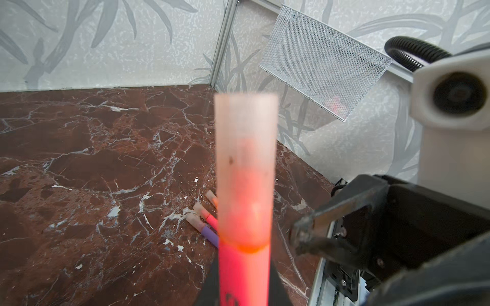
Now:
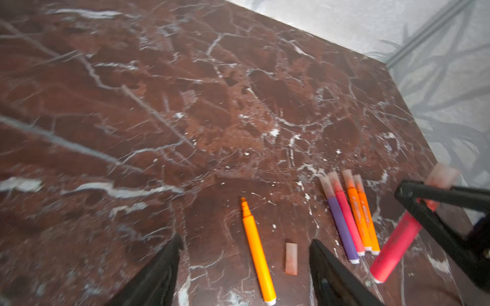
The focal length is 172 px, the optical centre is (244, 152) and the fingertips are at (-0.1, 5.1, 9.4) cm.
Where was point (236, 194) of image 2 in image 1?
out of view
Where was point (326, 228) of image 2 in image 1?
[210, 260]
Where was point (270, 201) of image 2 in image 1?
[136, 293]
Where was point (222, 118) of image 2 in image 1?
[14, 253]
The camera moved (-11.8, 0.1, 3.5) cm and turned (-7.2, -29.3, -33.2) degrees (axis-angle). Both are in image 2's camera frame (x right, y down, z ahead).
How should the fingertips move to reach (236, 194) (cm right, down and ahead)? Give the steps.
In image 1: out of view, so can't triangulate
Estimated depth ≈ 25.6 cm
Right of the camera ≈ -1.2 cm
Down from the camera ≈ 5.9 cm
From the fingertips = (right, down, depth) − fingertips = (-1.2, 5.9, 25.6) − (-0.1, 5.1, 9.4) = (-1.1, 0.8, 16.2) cm
Between the fingers? no
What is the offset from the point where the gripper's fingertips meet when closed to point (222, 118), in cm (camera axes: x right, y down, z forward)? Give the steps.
In image 1: (14, 253)
Lens distortion: small
With the camera's turn undone = (14, 253) rotated by (7.2, 29.3, 33.2) degrees = (163, 128)
Parallax in x = 163 − 222 = -59 px
Pixels from centre = 163 − 244 = -81 px
Depth = (focal length × move right − pixels from centre × move ahead) ÷ parallax = (172 × (-11.8) − (-81) × 3.5) ÷ (-59) = (-2029.6 − (-283.5)) ÷ (-59) = -1746.1 ÷ (-59) = 29.6 cm
Right of the camera ≈ -3.8 cm
Down from the camera ≈ -5.3 cm
From the fingertips = (right, down, depth) − fingertips = (-3.8, -5.3, 29.6) − (-0.1, 5.1, 9.4) = (-3.7, -10.4, 20.2) cm
Between the fingers? no
